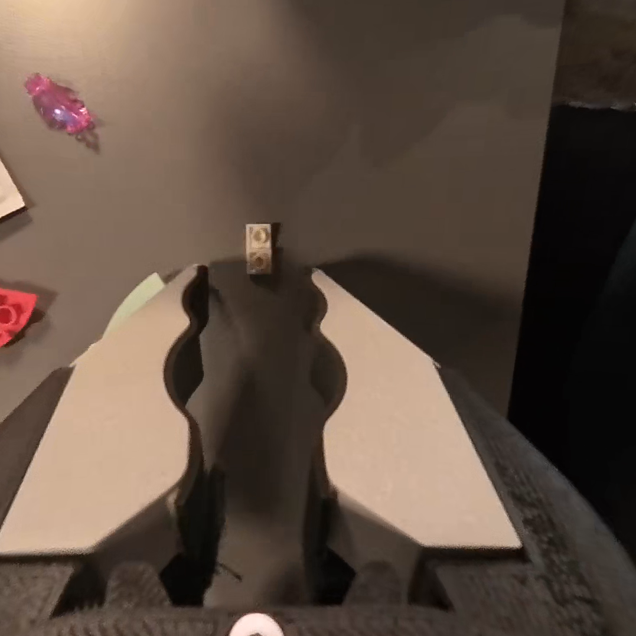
Query: In this picture, how far from the camera is the point at (x=210, y=534)? Use a full sentence.
Result: The point at (x=210, y=534) lies at roughly 13.8 centimetres from the camera.
Query: Of the small tan brick at pixel (x=260, y=256) and the point at (x=355, y=308), which lies nearer to the camera? Use a full sentence.
Result: Of the two, the small tan brick at pixel (x=260, y=256) and the point at (x=355, y=308), the one nearest the camera is the point at (x=355, y=308).
Query: Estimate, in the real 3D scene, the distance from the point at (x=221, y=115) to the small tan brick at pixel (x=260, y=256). Use a full sentence.
Result: The distance of the point at (x=221, y=115) from the small tan brick at pixel (x=260, y=256) is about 5.5 centimetres.
Query: Which is the more distant of the desk at pixel (x=247, y=12) and the point at (x=173, y=551)? Use a full sentence.
Result: Comparing how far the desk at pixel (x=247, y=12) and the point at (x=173, y=551) are from the camera, the farther is the desk at pixel (x=247, y=12).
Query: How far from the point at (x=3, y=17) is the desk at pixel (x=247, y=12)? Use a full sentence.
Result: The estimated distance from the point at (x=3, y=17) to the desk at pixel (x=247, y=12) is 8.8 centimetres.
Query: Need to know if the point at (x=221, y=115) is further from the camera than the point at (x=142, y=625).
Result: Yes
Query: Depth reading at the point at (x=491, y=358)? Use a full sentence.
Result: The estimated depth of the point at (x=491, y=358) from the camera is 16.1 centimetres.
Query: What's the depth of the point at (x=3, y=17) in this frame? Use a full sentence.
Result: The point at (x=3, y=17) appears at a camera distance of 15.9 centimetres.
